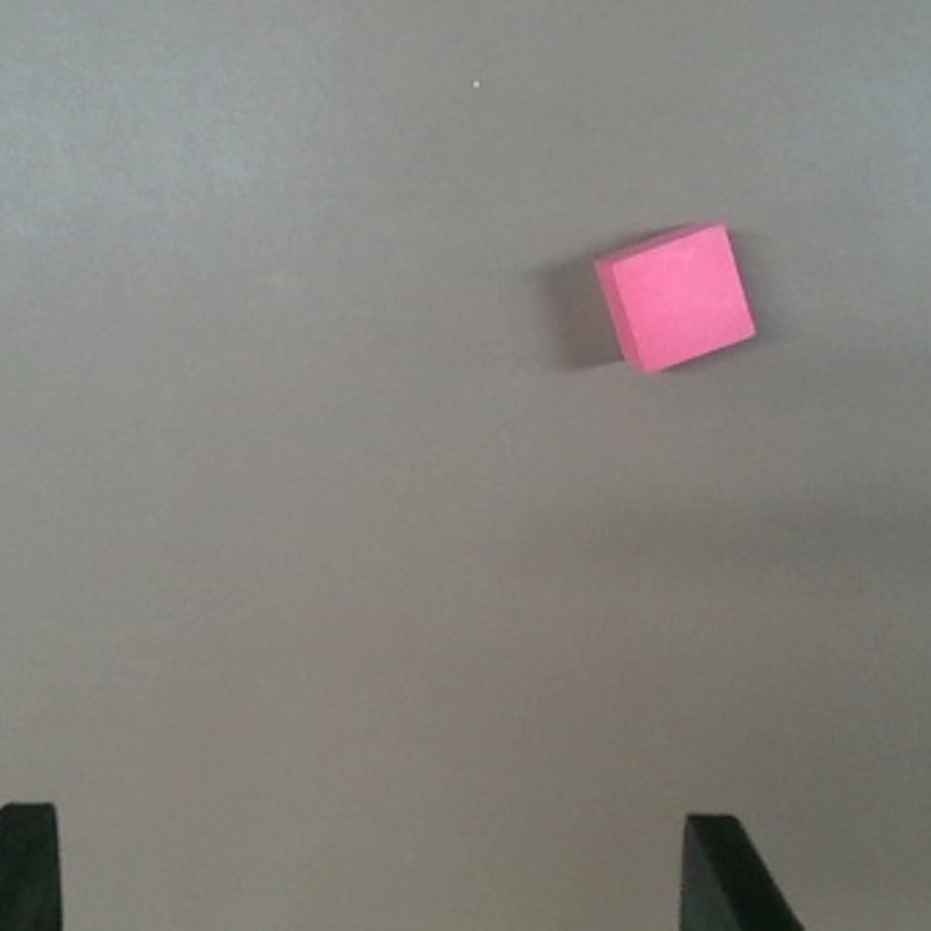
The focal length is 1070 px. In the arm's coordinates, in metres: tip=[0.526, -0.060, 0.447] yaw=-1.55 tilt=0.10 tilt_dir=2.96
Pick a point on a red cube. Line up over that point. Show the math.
Red cube: pixel (674, 297)
Where the gripper would land: (435, 435)
Gap right in the picture ≈ 0.124 m
Gap up in the picture ≈ 0.077 m
Picture right, in the arm's axes = (cos(yaw), sin(yaw)) = (cos(-1.55), sin(-1.55)) = (0.021, -1.000)
Picture up, in the arm's axes = (-sin(yaw), cos(yaw)) = (1.000, 0.021)
Move = gap right · picture right + gap up · picture up = 0.124 · (0.021, -1.000) + 0.077 · (1.000, 0.021) = (0.080, -0.122) m
Target = tip + move = (0.526, -0.060) + (0.080, -0.122) = (0.606, -0.182) m
Distance to move = √(0.080² + (-0.122)²) = 0.146 m
Lined up before the move (within 0.02 m)? 0.146 ≥ 0.02, so no
